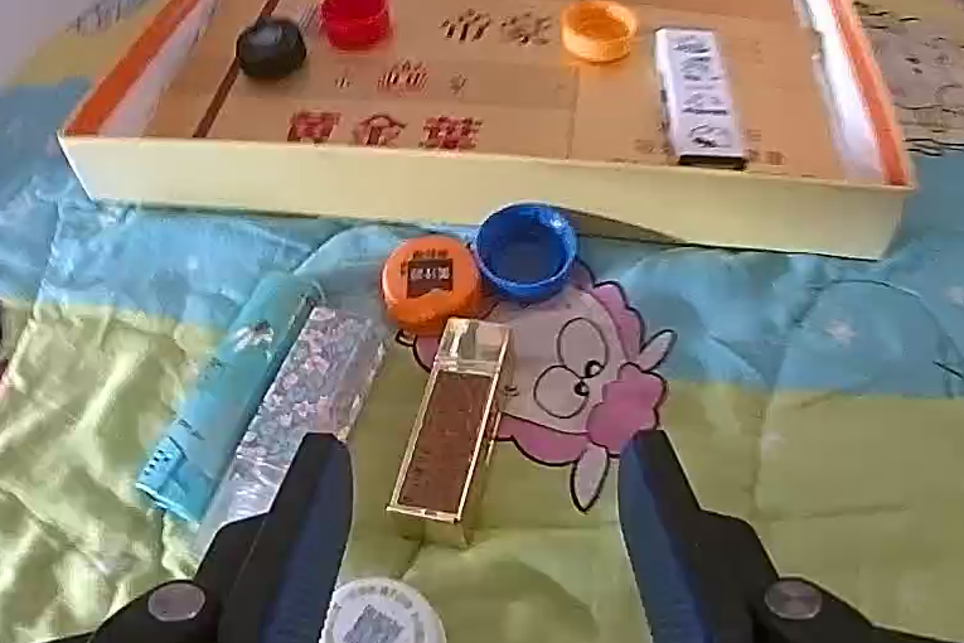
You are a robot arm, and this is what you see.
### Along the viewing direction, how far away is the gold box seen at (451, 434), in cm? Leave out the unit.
19.0

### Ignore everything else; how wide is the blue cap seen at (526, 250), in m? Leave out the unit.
0.032

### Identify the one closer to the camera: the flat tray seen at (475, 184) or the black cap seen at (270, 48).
flat tray

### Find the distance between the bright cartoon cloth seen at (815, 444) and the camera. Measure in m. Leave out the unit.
0.198

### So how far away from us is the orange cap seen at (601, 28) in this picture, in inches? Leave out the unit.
12.5

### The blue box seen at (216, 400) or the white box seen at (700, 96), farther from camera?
white box

